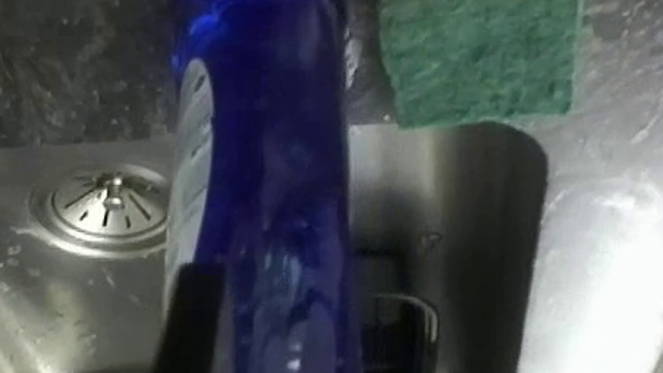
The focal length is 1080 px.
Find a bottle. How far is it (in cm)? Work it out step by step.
Position in the image: (263, 166)
Edges: (170, 218), (346, 209)
Apparent size = √((346 − 170)² + (218 − 209)²) = 176 px
Physical size ≈ 5.3 cm
Distance = focal length × physical size / apparent size = 1080 × 5.3 / 176 = 32.5 cm
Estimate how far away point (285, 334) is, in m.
0.289
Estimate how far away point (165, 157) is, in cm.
72.5
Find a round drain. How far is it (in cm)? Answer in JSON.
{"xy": [106, 207], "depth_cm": 77.8}
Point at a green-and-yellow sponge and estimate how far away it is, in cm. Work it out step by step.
Position in the image: (478, 5)
Edges: (382, 43), (579, 23)
Apparent size = √((579 − 382)² + (43 − 23)²) = 198 px
Physical size ≈ 7.1 cm
Distance = focal length × physical size / apparent size = 1080 × 7.1 / 198 = 38.7 cm
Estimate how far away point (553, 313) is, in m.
0.599
